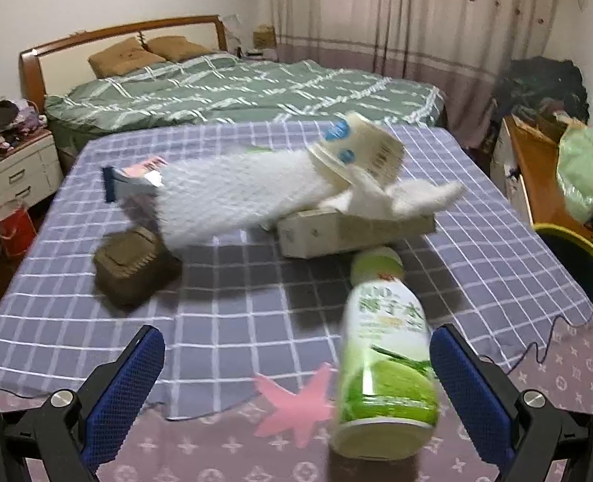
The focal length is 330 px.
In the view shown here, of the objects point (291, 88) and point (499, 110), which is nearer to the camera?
point (291, 88)

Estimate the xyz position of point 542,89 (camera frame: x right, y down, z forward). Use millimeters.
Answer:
(1626, -996, 1513)

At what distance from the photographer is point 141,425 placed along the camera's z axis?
159 mm

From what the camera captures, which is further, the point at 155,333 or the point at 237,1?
the point at 237,1

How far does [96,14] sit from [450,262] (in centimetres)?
260.9

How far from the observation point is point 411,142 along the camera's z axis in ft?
1.633

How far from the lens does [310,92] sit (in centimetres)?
148.8

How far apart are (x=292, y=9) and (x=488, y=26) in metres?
1.925

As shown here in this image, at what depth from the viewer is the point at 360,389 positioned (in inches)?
5.36

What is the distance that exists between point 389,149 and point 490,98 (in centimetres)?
283.2

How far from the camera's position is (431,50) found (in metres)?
2.367

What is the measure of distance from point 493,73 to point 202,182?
2969mm

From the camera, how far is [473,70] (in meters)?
2.250

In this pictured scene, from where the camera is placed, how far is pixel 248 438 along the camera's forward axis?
0.161 metres

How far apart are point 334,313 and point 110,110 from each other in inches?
61.53

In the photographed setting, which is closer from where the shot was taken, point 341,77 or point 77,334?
point 77,334

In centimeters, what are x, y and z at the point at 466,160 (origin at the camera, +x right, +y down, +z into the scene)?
(27.4, -13.0, 46.4)

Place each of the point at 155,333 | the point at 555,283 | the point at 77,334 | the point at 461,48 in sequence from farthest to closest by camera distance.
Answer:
1. the point at 461,48
2. the point at 555,283
3. the point at 77,334
4. the point at 155,333

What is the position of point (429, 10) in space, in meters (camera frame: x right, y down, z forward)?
(1.177, -2.024, 2.166)

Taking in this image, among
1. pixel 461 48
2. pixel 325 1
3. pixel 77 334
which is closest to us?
pixel 77 334

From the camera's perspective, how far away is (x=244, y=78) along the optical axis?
5.829 feet

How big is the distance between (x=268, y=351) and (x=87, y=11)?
2.563 m

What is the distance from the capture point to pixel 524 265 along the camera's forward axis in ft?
0.952
